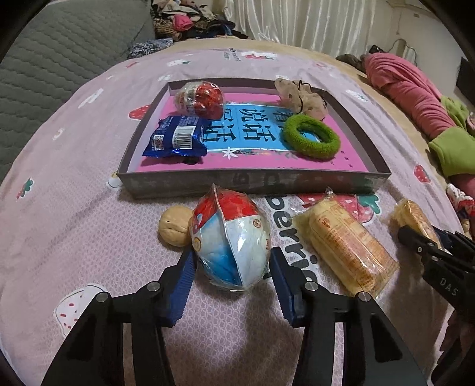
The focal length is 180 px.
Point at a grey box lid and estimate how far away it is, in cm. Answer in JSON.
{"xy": [252, 181], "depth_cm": 16.2}
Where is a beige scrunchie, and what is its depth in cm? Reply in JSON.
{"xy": [300, 95], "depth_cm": 21.6}
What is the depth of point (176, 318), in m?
0.067
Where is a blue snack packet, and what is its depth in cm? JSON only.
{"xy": [176, 141], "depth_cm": 17.8}
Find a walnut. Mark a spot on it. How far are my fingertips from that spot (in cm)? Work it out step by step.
Where the fingertips would meet: at (234, 251), depth ≈ 13.1 cm
Walnut: at (174, 227), depth ≈ 13.2 cm
Forward = object depth - fingertip depth = 13.2 - 13.1 = 0.1 cm
Right of the fingertips ≈ -4.5 cm
Down from the fingertips ≈ -1.7 cm
Total distance = √(forward² + right² + down²) = √(0.1² + (-4.5)² + (-1.7)²) = 4.8 cm
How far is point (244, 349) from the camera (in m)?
0.094
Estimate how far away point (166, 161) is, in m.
0.189
